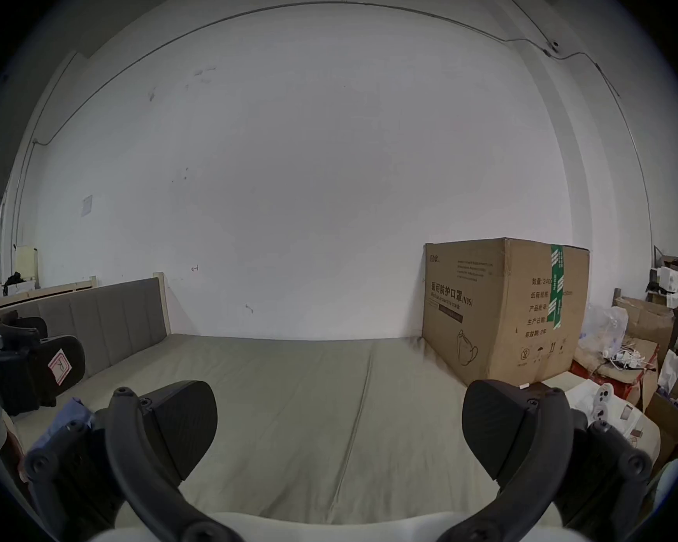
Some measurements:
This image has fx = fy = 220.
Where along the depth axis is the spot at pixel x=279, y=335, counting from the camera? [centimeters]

Around 110.1 cm.

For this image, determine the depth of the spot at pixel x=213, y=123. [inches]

Its depth is about 39.6 in.

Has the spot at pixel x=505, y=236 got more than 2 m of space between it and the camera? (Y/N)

N.

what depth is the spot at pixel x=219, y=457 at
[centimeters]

I'd estimate 32.3 cm.

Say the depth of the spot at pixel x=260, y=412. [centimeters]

Its depth is about 51.5 cm.

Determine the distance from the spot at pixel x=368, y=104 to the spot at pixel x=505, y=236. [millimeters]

Around 1108 mm.

